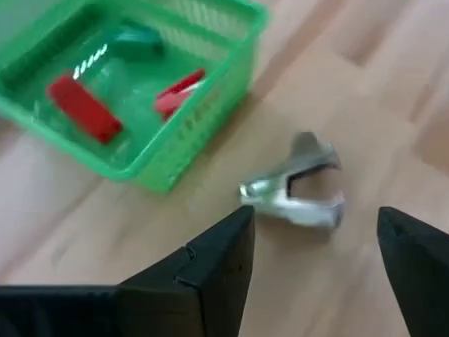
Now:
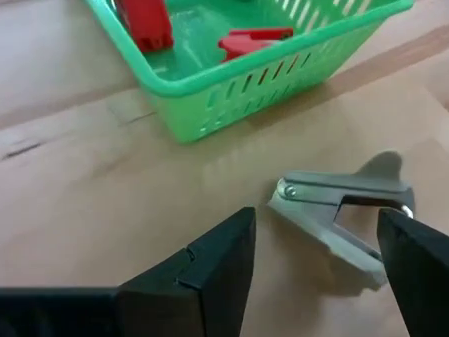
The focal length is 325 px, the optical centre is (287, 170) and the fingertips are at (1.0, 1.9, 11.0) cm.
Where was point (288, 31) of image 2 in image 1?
[200, 71]
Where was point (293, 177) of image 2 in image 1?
[249, 180]
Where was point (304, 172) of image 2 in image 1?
[257, 171]
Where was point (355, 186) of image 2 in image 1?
[294, 166]
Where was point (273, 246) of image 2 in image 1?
[258, 235]
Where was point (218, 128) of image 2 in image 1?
[183, 170]
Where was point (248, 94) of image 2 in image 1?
[188, 139]
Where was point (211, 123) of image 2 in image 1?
[174, 171]
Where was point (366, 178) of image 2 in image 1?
[300, 156]
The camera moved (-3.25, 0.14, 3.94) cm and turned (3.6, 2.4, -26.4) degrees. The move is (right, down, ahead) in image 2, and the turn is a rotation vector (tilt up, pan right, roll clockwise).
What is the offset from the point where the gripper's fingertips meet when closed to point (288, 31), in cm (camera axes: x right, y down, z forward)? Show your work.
Same point in image 1: (200, 71)
Lens distortion: small
Without the rotation = (200, 71) rotated by (-3.6, -2.4, 26.4) degrees = (236, 61)
Parallax in x = 236 - 288 = -52 px
Pixels from centre = 236 - 287 = -51 px
Depth = (focal length × move right - pixels from centre × move ahead) / parallax = (325 × (-3.25) - (-51) × 3.94) / (-52) = (-1056.25 - (-200.94)) / (-52) = -855.31 / (-52) = 16.4 cm
Right of the camera = (x - centre x) × depth / focal length = (288 - 287) × 16.4 / 325 = 0.1 cm
Down from the camera = (y - centre y) × depth / focal length = (31 - 170) × 16.4 / 325 = -7.0 cm
Offset = (right, down, depth) - fingertips = (0.1, -7.0, 16.4) - (1.0, 1.9, 11.0) = (-0.9, -8.9, 5.4) cm
Would closing now pinch that exact spot? no
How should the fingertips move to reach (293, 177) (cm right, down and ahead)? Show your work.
Same point in image 1: (249, 180)
Lens distortion: small
Without the rotation = (249, 180) rotated by (-3.6, -2.4, 26.4) degrees = (230, 179)
Parallax in x = 230 - 293 = -63 px
Pixels from centre = 230 - 287 = -57 px
Depth = (focal length × move right - pixels from centre × move ahead) / parallax = (325 × (-3.25) - (-57) × 3.94) / (-63) = (-1056.25 - (-224.58)) / (-63) = -831.67 / (-63) = 13.2 cm
Right of the camera = (x - centre x) × depth / focal length = (293 - 287) × 13.2 / 325 = 0.2 cm
Down from the camera = (y - centre y) × depth / focal length = (177 - 170) × 13.2 / 325 = 0.3 cm
Offset = (right, down, depth) - fingertips = (0.2, 0.3, 13.2) - (1.0, 1.9, 11.0) = (-0.8, -1.6, 2.2) cm
Would closing now pinch that exact spot? no
